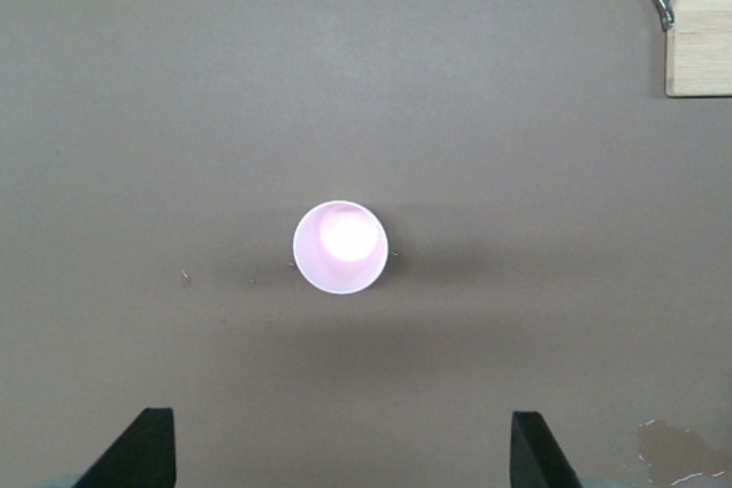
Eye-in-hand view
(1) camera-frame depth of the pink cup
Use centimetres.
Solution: 53 cm
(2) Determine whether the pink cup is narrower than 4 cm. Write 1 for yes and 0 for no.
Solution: 0
